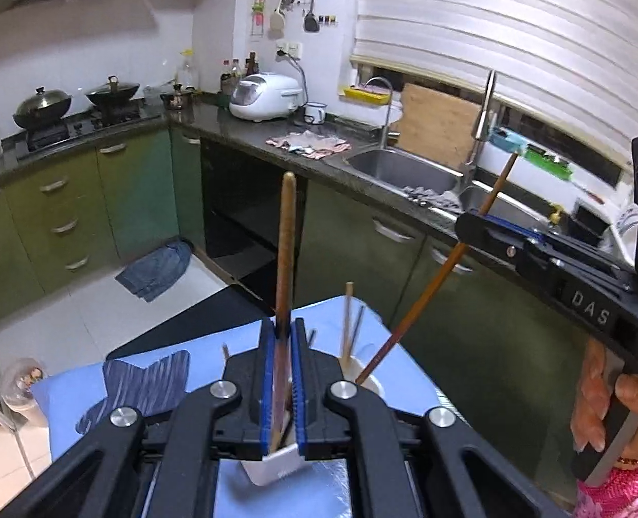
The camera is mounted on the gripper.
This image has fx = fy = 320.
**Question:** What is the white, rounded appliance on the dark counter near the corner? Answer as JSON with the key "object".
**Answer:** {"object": "rice cooker"}

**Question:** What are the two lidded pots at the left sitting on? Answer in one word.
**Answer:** Stove

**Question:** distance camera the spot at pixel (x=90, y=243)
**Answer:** 50.6 in

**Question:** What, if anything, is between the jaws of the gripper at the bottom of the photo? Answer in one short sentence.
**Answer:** A long wooden stick is between the jaws.

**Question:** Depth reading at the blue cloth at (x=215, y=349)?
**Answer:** 18.8 in

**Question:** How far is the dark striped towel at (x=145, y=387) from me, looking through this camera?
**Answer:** 15.4 in

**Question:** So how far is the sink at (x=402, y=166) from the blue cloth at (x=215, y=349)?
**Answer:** 34.6 in

